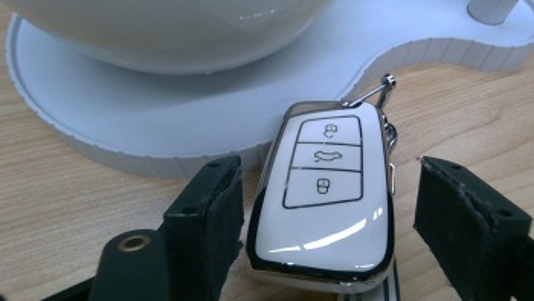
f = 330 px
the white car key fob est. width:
3.9 cm
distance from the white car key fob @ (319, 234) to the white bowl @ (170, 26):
6.9 cm
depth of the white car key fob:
8.9 cm
